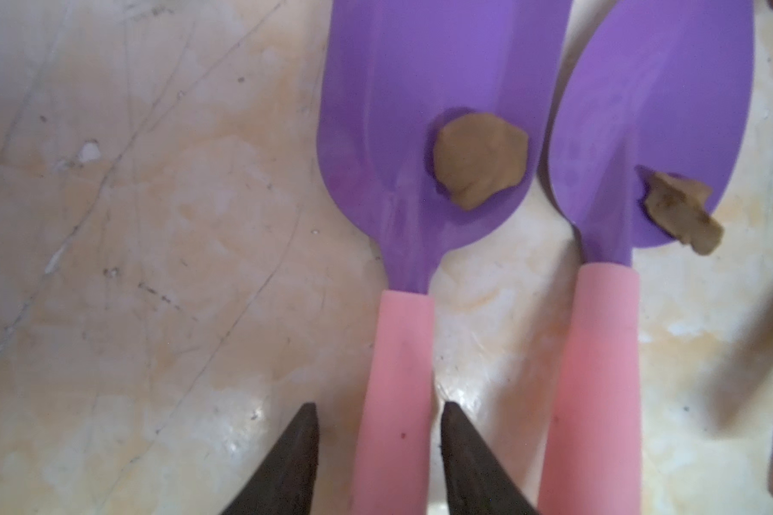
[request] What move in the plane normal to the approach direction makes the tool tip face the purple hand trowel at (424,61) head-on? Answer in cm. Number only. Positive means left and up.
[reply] [-1.5, 9.8]
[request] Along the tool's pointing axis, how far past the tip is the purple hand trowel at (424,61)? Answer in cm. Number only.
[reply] 4.8
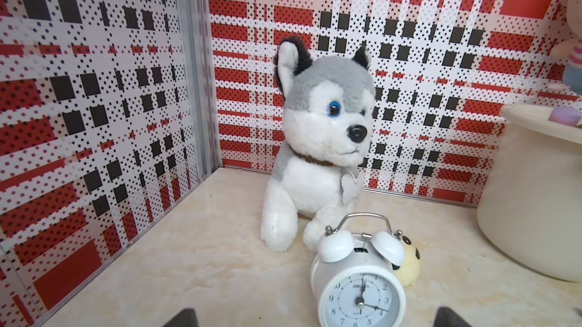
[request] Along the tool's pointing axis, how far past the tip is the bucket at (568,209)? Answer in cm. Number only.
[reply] 17.4
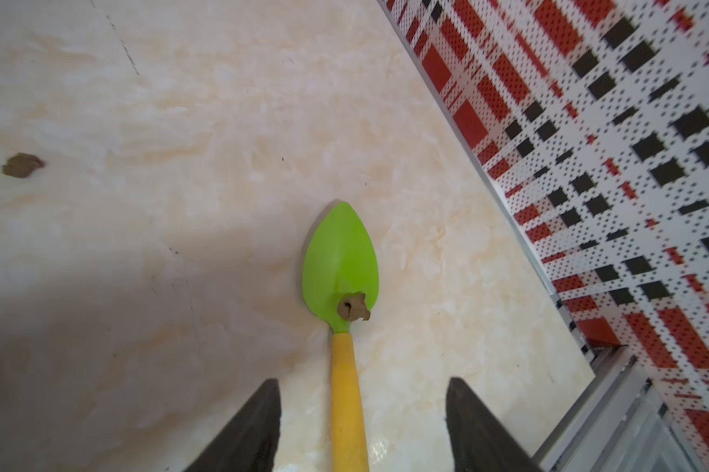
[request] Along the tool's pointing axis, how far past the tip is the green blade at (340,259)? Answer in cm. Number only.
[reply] 15.3
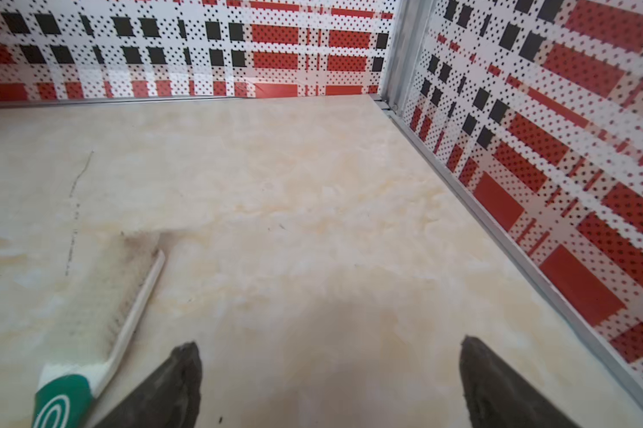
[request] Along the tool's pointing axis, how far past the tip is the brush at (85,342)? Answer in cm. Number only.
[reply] 5.8
